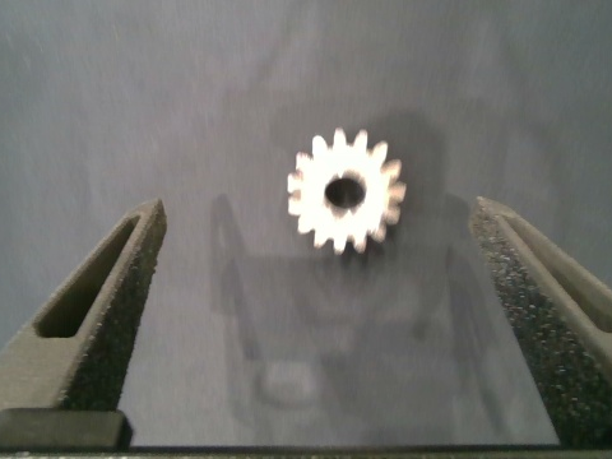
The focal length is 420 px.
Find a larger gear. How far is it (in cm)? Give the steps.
Pixel: (352, 212)
Edge pixels: (288, 191), (404, 191)
Size in the image = 404 - 288 = 116 px
True size ≈ 4.4 cm
Depth = focal length · true size / size in the image = 420 · 4.4 / 116 = 15.9 cm
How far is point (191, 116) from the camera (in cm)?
17.8
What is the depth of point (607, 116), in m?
0.15
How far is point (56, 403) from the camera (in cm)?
6.5
